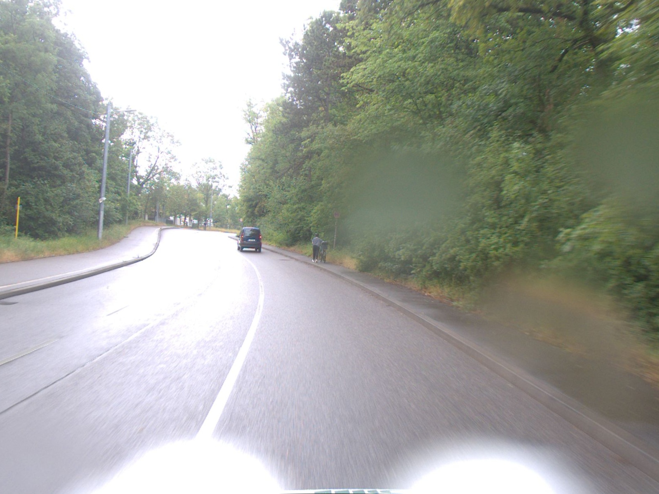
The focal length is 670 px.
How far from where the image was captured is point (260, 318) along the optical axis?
43.0 feet

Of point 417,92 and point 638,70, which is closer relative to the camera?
point 638,70

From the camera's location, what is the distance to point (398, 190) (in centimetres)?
2329

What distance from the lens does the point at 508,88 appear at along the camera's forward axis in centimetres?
1810

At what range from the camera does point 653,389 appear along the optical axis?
256 inches

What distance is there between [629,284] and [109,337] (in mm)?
8055

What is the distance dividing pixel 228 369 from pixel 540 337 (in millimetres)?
4836

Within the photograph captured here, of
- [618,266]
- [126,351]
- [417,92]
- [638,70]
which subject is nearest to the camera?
[638,70]

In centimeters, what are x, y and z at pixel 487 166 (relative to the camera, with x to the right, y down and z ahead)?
(369, -179, 1553)

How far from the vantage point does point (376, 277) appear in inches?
940

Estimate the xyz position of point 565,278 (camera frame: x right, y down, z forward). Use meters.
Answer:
(3.62, 0.47, 10.16)

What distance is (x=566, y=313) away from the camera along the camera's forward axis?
33.5 ft

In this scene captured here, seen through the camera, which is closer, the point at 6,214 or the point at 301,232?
the point at 6,214

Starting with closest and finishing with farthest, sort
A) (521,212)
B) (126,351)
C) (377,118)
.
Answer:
(126,351) → (521,212) → (377,118)

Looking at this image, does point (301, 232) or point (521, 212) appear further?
point (301, 232)

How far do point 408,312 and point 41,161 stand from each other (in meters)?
32.8

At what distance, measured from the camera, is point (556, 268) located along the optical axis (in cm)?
1219

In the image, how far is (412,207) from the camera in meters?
20.5

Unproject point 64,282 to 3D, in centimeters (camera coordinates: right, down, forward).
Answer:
(-791, 101, 1992)

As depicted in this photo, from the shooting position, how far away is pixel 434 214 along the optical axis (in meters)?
16.7

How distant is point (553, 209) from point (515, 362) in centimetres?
434

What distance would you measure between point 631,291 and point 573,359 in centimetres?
218

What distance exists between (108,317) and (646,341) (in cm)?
934
